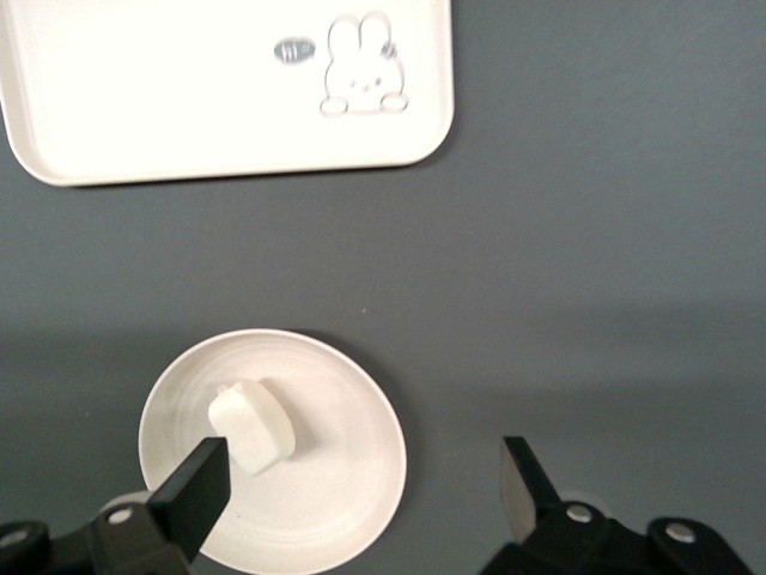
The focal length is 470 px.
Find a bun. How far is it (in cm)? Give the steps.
Position in the image: (251, 427)
Endpoints: (229, 387), (275, 464)
Apparent size = √((275 − 229)² + (464 − 387)²) = 90 px
Physical size ≈ 6.1 cm
Distance from the camera = focal length × physical size / apparent size = 470 × 6.1 / 90 = 31.9 cm
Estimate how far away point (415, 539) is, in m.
0.38
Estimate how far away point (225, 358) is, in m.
0.34
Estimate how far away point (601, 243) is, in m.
0.33
